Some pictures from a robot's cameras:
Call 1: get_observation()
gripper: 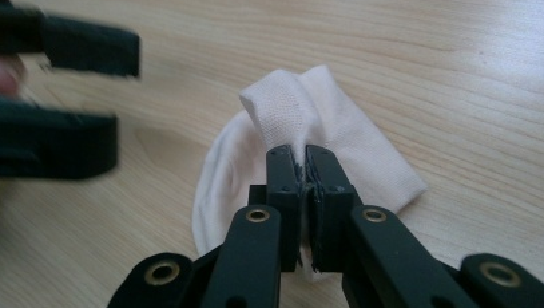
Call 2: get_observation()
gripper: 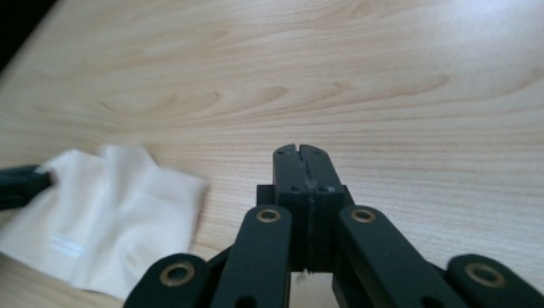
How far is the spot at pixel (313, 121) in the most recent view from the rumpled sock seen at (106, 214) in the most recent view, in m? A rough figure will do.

0.15 meters

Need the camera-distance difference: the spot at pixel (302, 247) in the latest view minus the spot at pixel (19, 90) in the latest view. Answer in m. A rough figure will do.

-0.29 meters

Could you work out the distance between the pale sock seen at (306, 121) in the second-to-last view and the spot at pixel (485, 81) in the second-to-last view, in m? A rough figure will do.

0.12 meters

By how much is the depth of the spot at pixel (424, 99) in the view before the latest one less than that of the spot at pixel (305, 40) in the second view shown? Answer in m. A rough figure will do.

0.04 meters

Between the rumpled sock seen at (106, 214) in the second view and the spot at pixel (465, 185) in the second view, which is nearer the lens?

the spot at pixel (465, 185) in the second view

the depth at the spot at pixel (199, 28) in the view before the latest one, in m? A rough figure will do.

0.23 meters

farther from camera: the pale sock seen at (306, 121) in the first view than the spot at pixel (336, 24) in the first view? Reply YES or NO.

NO

